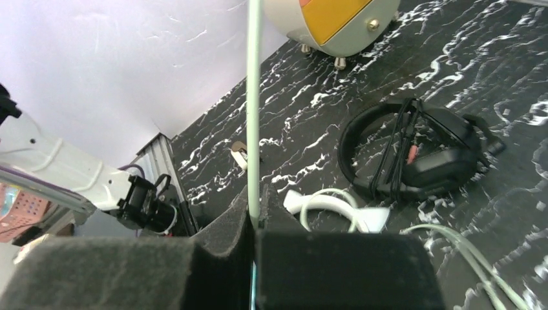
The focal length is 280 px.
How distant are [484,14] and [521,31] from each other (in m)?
0.08

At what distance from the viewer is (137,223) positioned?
0.51 metres

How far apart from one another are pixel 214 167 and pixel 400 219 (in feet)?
1.32

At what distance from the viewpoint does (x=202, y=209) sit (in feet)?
1.90

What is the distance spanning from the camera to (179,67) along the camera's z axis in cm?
73.5

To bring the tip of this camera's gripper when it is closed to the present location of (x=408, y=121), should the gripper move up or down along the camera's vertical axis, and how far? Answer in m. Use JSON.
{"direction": "up", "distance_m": 0.073}

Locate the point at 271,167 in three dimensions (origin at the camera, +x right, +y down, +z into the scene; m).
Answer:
(-0.007, 0.019, 0.549)

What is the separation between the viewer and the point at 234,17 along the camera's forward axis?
0.72 metres

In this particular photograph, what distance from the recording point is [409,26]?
56.7 cm

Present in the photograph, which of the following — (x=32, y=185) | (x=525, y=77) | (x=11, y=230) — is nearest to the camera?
(x=525, y=77)

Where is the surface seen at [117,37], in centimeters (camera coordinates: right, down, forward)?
(-36.1, -27.6, 63.7)

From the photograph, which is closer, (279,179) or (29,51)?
(279,179)

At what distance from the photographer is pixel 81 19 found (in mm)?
590

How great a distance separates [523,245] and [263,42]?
2.350ft

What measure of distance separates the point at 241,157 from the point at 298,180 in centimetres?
13.7

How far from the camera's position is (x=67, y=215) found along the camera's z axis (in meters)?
0.85

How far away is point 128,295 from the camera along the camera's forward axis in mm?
30

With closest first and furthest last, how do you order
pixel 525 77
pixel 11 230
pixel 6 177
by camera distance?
pixel 525 77 → pixel 6 177 → pixel 11 230

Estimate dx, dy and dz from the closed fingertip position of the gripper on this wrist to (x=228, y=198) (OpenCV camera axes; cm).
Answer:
(-8.4, 6.4, 41.0)

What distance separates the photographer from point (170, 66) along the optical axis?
0.72 metres

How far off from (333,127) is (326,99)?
0.08m

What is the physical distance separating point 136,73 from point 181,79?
11.3cm

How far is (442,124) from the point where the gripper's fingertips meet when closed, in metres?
0.30

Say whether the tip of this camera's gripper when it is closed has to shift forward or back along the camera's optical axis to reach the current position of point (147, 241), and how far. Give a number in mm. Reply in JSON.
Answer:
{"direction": "back", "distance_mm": 115}

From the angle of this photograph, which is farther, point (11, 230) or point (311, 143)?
point (11, 230)

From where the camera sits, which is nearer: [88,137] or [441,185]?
[441,185]

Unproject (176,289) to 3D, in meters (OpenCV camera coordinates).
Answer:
(-0.013, 0.017, 0.035)
